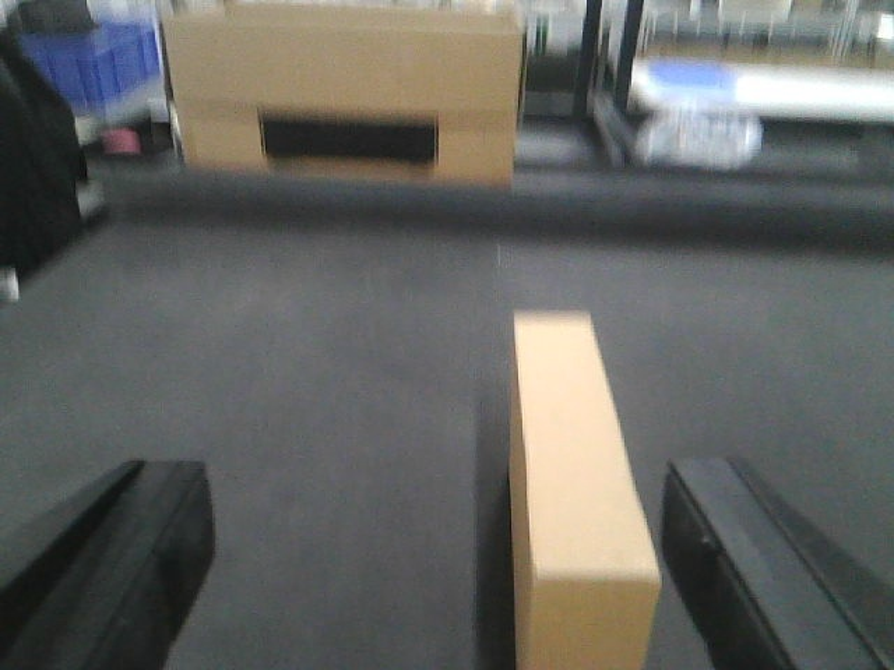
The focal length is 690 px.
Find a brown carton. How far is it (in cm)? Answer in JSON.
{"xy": [348, 90], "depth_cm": 92.6}
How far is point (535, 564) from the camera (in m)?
0.30
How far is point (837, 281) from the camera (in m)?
0.90
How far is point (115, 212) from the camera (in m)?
1.00
